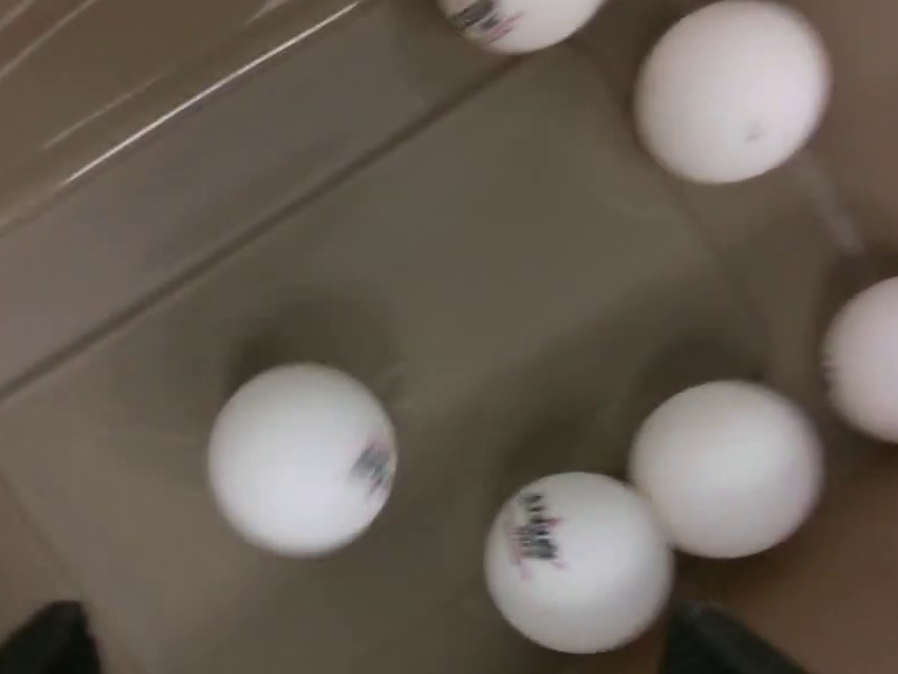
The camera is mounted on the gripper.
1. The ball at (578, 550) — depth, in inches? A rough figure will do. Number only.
9
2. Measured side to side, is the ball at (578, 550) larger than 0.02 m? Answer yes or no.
Yes.
